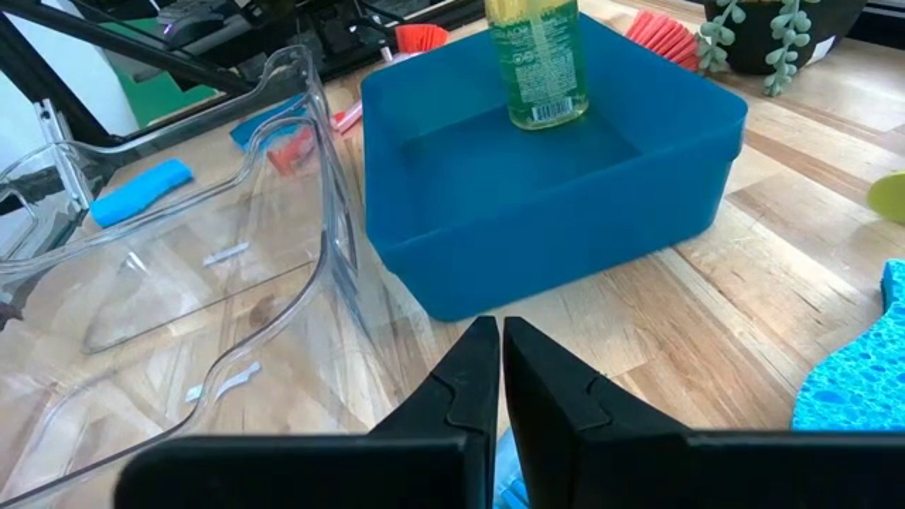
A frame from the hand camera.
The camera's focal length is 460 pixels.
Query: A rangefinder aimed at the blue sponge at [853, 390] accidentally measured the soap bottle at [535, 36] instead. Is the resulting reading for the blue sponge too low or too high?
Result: Too high
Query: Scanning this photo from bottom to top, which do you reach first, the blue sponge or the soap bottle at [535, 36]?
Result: The blue sponge
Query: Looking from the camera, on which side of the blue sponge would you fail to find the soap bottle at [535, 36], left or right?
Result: Right
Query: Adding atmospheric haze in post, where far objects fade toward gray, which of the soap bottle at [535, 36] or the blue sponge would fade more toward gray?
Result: The soap bottle
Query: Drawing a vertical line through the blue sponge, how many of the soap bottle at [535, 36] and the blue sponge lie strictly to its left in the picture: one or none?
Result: One
